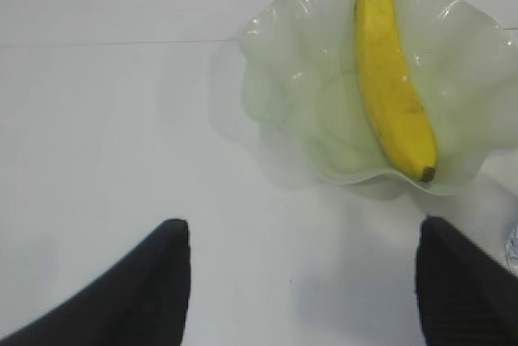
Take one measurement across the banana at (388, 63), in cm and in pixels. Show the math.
Real size ≈ 4.1 cm
Edge pixels: (356, 71), (406, 60)
Size in pixels = √((406 − 356)² + (71 − 60)²) = 51 px
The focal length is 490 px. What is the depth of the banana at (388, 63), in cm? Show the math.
Depth = focal length × real size / size in pixels = 490 × 4.1 / 51 = 39.4 cm
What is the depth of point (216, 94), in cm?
41.6
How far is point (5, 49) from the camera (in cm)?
43.7
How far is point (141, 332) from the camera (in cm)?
8.8
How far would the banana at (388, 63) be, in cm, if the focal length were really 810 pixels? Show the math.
Depth = focal length × real size / size in pixels = 810 × 4.1 / 51 = 65.1 cm
